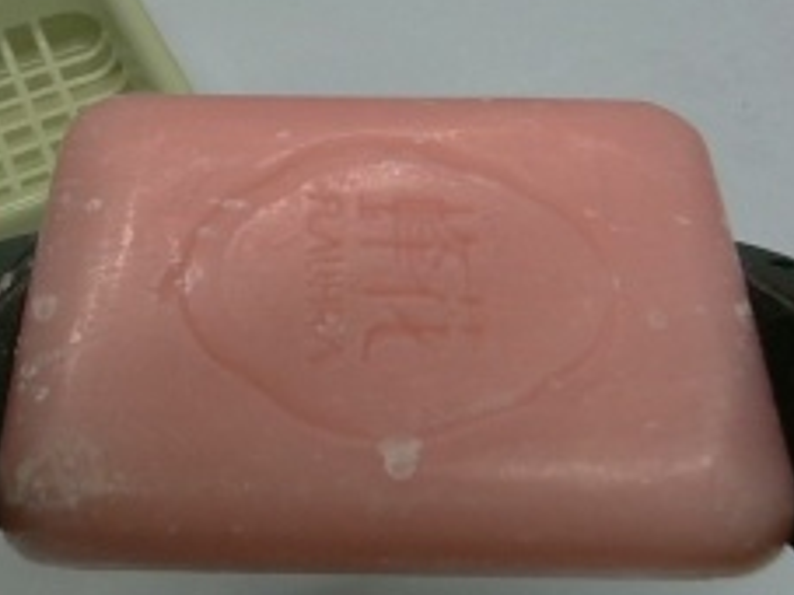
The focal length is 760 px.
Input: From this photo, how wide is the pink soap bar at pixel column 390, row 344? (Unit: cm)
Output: 4.8 cm.
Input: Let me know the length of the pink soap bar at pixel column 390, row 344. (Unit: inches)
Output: 2.8 in.
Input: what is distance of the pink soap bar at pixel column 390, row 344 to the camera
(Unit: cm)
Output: 7.2 cm.
